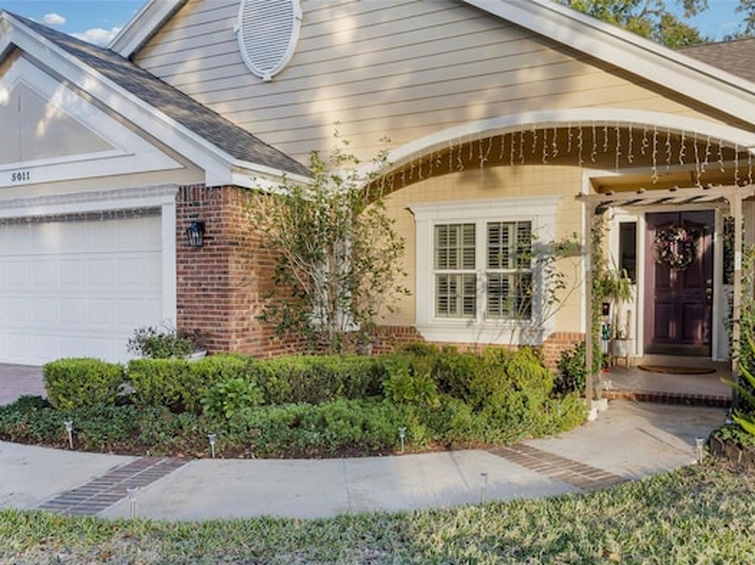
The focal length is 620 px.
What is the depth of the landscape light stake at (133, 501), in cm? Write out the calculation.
Opposite edges: (132, 488), (134, 518)
Actual span ≈ 19.4 cm
Apparent span = √((134 − 132)² + (518 − 488)²) = 30 px
Depth = focal length × actual span / apparent span = 620 × 19.4 / 30 = 400.9 cm
